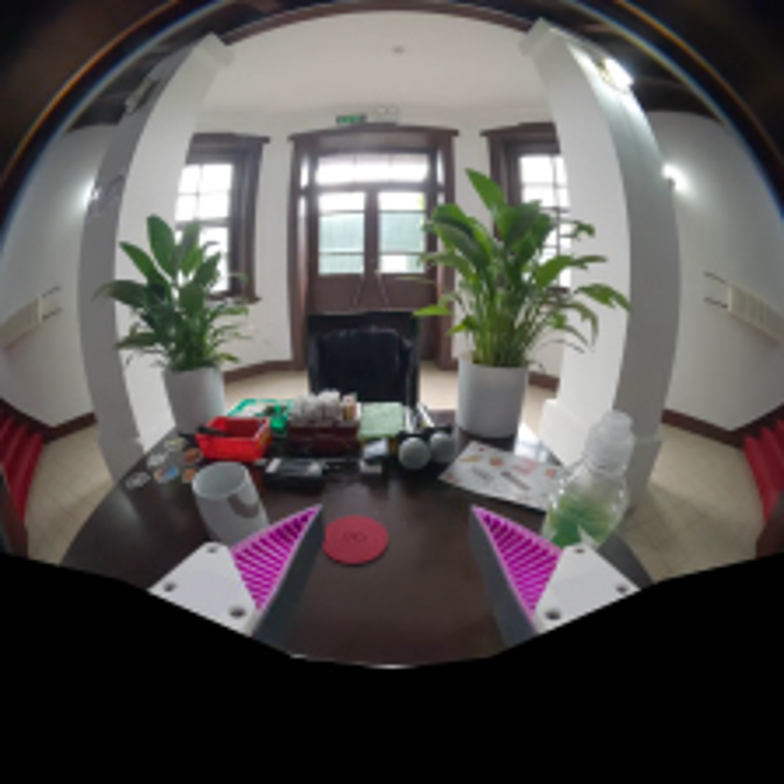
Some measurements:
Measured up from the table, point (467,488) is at 0 mm.
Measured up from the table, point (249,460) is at 0 mm.
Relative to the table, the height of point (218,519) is 63 mm.
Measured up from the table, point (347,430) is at 30 mm.
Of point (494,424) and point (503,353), point (494,424) is lower.
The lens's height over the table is 320 mm.
